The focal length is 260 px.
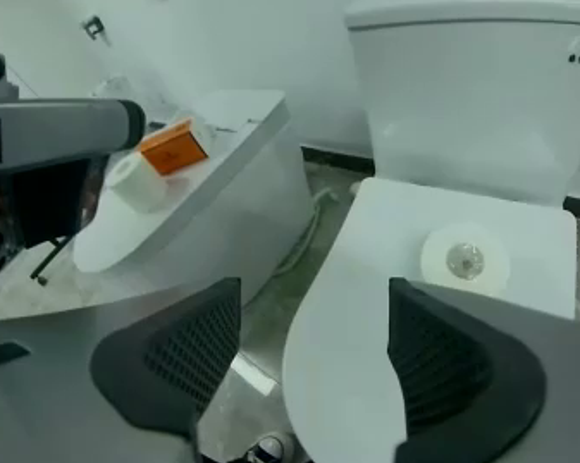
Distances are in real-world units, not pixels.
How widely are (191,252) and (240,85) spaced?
0.82 meters

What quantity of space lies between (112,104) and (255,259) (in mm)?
733

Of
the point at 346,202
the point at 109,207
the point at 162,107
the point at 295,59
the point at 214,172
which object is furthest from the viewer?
the point at 162,107

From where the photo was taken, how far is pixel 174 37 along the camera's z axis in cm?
99.2

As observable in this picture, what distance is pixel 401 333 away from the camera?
95 mm

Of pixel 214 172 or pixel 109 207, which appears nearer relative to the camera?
pixel 214 172

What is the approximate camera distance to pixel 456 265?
0.24 metres

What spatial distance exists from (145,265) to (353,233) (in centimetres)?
42.9

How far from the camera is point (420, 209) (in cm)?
39.4

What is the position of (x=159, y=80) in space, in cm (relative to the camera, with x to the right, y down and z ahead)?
(-90.1, -95.0, 143.4)

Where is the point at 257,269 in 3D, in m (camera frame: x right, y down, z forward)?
(-0.102, 0.120, 0.842)

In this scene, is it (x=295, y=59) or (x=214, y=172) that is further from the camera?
(x=295, y=59)

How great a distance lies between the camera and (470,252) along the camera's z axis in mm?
243

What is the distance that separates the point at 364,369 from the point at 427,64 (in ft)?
1.31

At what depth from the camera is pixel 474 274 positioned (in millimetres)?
233

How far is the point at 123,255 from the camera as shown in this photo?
507 mm

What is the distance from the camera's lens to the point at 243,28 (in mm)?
749

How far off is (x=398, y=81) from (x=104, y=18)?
2088mm

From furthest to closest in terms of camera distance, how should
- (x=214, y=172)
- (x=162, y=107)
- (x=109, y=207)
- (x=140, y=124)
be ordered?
(x=162, y=107)
(x=109, y=207)
(x=214, y=172)
(x=140, y=124)

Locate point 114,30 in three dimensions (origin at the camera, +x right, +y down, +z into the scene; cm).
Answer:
(-126.0, -127.3, 124.2)

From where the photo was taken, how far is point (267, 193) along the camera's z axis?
735 millimetres

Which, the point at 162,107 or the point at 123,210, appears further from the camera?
the point at 162,107

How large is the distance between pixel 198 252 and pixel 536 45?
0.71 meters
